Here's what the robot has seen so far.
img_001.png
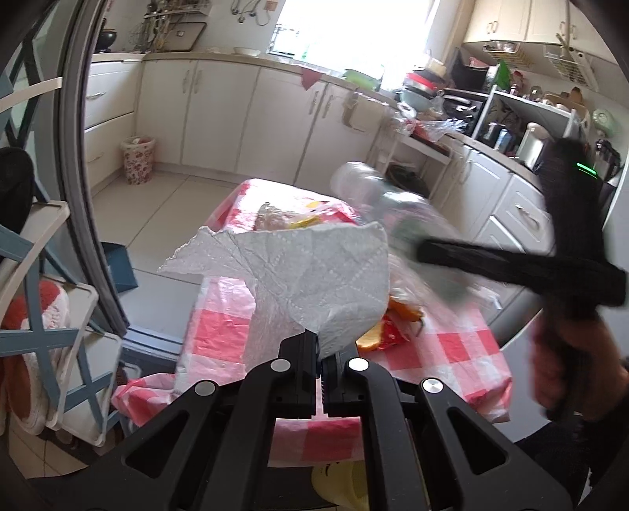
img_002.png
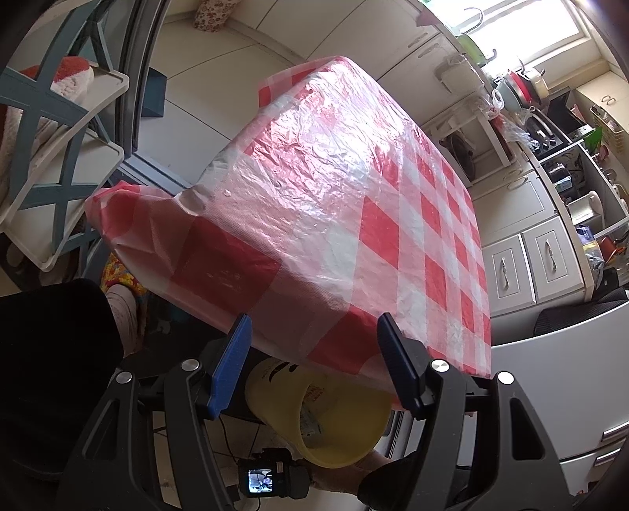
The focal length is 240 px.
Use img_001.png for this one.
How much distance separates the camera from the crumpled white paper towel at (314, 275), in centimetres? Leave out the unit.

10.4

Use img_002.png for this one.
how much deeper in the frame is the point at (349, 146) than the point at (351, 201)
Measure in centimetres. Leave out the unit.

3.3

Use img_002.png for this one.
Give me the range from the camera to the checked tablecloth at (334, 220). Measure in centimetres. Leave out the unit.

18.1

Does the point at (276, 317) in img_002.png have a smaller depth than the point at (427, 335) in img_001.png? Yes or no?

yes

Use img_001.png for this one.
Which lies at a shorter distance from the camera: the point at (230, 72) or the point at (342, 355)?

point at (342, 355)

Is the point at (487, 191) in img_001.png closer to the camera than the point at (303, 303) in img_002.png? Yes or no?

no

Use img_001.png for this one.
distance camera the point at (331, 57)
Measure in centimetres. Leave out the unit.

135.2

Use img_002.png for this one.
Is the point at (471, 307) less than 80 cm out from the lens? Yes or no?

yes

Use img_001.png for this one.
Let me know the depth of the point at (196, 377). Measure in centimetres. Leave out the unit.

18.2

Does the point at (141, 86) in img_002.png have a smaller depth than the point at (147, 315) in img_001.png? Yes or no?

yes

